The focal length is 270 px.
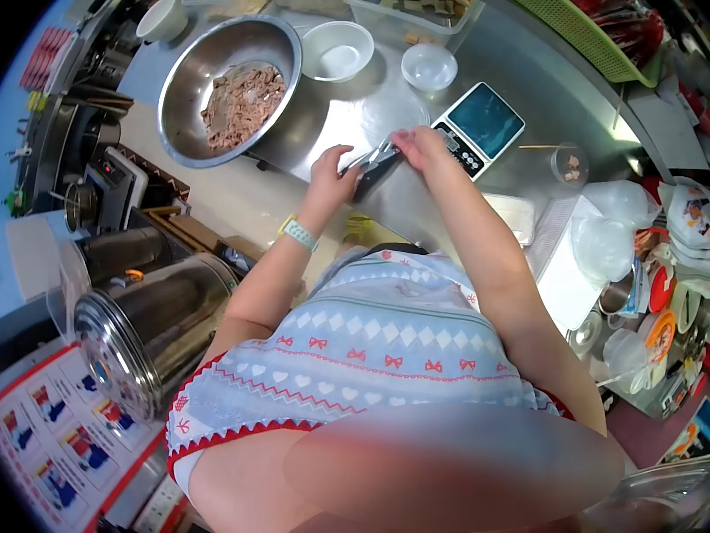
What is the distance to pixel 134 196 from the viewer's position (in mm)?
1084

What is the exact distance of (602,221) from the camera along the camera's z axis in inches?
14.31

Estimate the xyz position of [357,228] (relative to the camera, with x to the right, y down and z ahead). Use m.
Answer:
(0.011, -0.185, 1.324)

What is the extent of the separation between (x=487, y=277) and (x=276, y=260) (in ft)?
1.03

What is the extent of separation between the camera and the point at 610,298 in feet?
1.59

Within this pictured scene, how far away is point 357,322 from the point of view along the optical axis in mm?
273

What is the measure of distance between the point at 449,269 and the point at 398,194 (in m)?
0.20

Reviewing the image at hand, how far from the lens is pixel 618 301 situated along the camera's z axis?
18.58 inches

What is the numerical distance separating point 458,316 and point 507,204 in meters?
0.38

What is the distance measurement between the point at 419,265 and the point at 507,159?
33.3cm

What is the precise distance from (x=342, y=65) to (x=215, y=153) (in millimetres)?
369

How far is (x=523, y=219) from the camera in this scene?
1.707 ft

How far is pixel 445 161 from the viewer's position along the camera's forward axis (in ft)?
1.26

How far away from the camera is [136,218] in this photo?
1072mm

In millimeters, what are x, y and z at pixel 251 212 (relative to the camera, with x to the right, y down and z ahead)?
(-644, -330, 1582)

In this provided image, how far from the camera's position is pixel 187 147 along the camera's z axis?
1.719ft

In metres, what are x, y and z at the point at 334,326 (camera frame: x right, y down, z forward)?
(-0.021, 0.060, 0.269)

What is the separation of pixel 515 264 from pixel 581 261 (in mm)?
253
